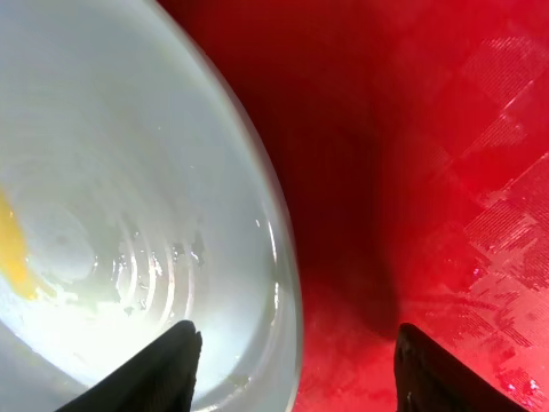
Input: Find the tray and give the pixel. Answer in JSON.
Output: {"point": [480, 172]}
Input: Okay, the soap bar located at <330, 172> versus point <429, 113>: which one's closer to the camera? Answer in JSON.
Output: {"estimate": null}
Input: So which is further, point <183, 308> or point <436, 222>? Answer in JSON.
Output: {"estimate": "point <183, 308>"}
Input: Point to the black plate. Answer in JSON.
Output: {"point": null}
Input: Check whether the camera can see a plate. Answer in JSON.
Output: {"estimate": true}
